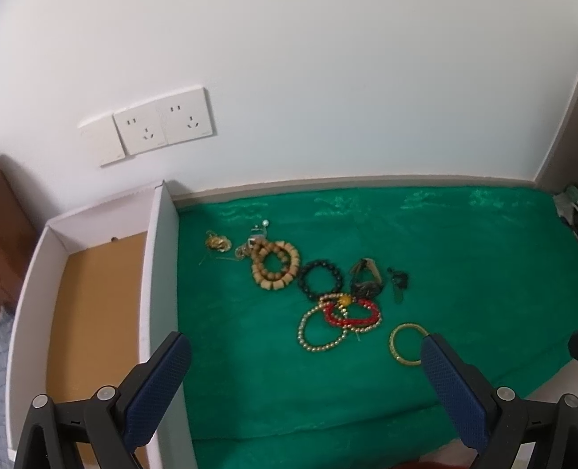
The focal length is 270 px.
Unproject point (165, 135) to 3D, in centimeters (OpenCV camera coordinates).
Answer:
(-21.4, -17.3, 42.0)

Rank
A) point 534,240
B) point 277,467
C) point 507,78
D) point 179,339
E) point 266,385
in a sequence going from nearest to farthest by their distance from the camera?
point 179,339, point 277,467, point 266,385, point 507,78, point 534,240

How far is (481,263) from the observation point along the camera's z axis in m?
0.443

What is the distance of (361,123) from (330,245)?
232mm

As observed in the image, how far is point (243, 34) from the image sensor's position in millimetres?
326

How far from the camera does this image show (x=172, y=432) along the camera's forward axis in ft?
0.759

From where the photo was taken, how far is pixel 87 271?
0.455 m

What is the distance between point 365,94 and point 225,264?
0.382 metres

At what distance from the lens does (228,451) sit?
0.260 m

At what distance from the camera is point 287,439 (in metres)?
0.272

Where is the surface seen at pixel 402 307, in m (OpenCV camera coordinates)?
(0.178, 0.113, 0.394)

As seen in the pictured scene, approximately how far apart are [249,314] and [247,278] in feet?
0.219

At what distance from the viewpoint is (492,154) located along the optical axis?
20.57 inches

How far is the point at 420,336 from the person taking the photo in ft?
1.172

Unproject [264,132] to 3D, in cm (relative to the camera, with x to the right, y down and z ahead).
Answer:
(-4.3, -17.8, 45.7)

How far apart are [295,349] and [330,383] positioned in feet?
0.225

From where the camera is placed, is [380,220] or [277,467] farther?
[380,220]

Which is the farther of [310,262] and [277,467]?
[310,262]

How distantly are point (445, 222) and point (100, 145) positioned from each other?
0.697m

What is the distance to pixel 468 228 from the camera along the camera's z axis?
50.4 cm

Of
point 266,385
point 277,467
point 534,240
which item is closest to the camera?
point 277,467

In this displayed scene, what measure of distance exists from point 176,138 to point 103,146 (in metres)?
0.148

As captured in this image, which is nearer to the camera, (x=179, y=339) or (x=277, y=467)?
(x=179, y=339)
